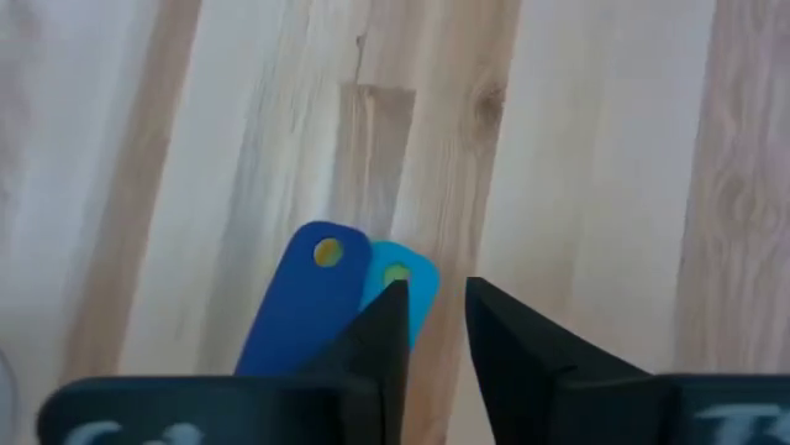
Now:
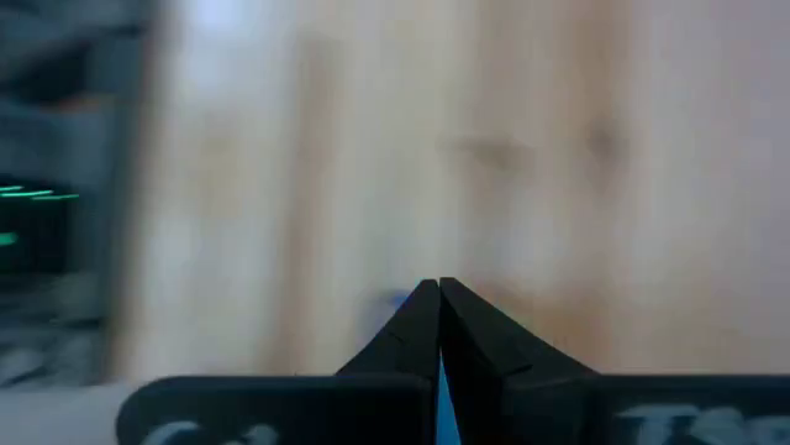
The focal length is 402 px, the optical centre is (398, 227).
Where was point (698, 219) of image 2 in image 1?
[551, 193]
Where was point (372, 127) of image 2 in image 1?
[267, 49]
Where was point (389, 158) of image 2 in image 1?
[282, 86]
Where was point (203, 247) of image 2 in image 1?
[6, 147]
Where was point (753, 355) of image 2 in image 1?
[571, 305]
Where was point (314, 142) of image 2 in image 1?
[192, 49]
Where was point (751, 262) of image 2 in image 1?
[581, 233]
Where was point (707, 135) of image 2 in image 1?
[569, 126]
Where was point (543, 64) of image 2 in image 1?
[451, 30]
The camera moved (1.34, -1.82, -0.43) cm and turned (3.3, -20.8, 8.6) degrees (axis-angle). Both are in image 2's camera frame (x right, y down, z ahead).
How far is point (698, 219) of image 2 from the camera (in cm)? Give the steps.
In image 1: (551, 193)
Lens distortion: small
With the camera's turn undone = (551, 193) rotated by (-3.3, 20.8, -8.6) degrees = (746, 170)
Parallax in y = 170 - 219 = -49 px
Pixels from centre = 170 - 227 = -57 px
Depth = (focal length × move down - pixels from centre × move ahead) / parallax = (402 × (-1.82) - (-57) × (-0.43)) / (-49) = (-731.64 - 24.51) / (-49) = -756.15 / (-49) = 15.4 cm
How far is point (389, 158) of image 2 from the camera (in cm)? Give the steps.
In image 1: (282, 86)
Lens distortion: small
With the camera's turn undone = (282, 86) rotated by (-3.3, 20.8, -8.6) degrees = (414, 124)
Parallax in y = 124 - 158 = -34 px
Pixels from centre = 124 - 227 = -103 px
Depth = (focal length × move down - pixels from centre × move ahead) / parallax = (402 × (-1.82) - (-103) × (-0.43)) / (-34) = (-731.64 - 44.29) / (-34) = -775.93 / (-34) = 22.8 cm
